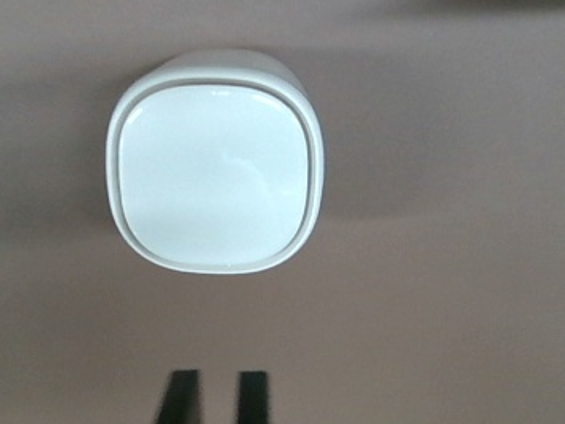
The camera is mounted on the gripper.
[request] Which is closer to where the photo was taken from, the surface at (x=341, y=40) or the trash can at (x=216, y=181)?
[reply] the trash can at (x=216, y=181)
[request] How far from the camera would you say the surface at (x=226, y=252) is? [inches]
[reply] 15.4 inches
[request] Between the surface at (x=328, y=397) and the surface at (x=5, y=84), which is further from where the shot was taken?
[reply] the surface at (x=328, y=397)
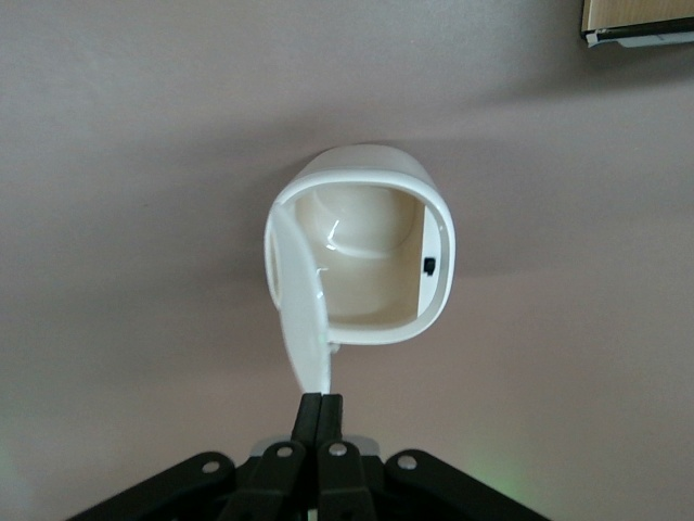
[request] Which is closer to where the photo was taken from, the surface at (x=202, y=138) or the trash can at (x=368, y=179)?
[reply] the trash can at (x=368, y=179)
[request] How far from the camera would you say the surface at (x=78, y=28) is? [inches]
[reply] 14.2 inches
